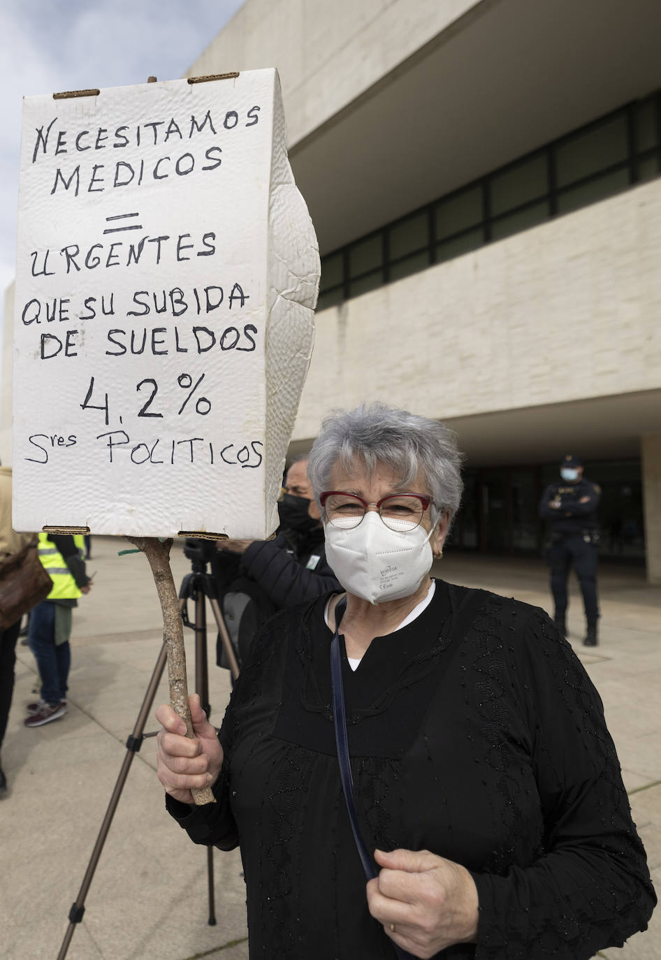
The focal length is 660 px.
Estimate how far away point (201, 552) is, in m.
2.637
